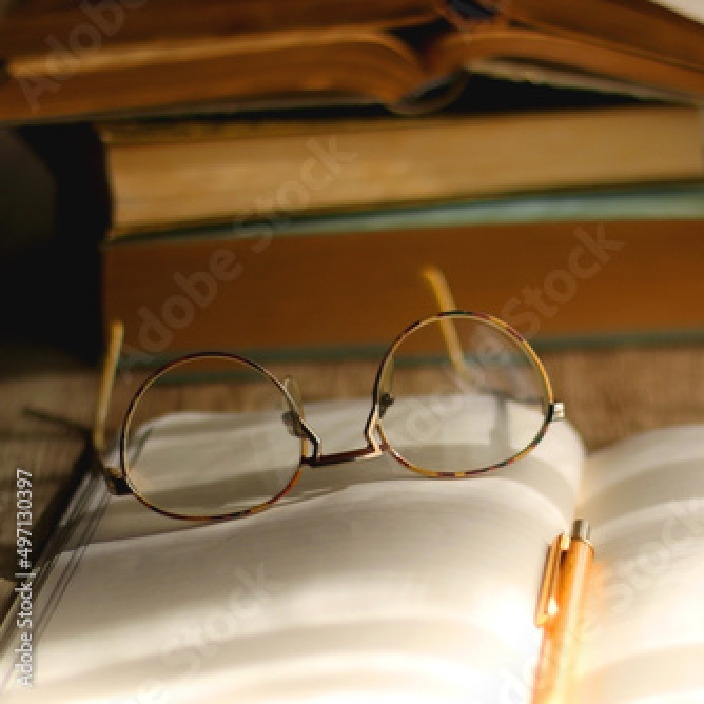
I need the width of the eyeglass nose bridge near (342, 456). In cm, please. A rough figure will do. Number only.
2

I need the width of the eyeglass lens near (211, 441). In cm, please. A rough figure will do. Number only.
5

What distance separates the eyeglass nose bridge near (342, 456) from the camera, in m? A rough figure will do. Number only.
0.53

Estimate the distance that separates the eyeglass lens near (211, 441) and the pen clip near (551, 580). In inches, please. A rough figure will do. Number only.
5

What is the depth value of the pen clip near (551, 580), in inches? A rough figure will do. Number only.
19

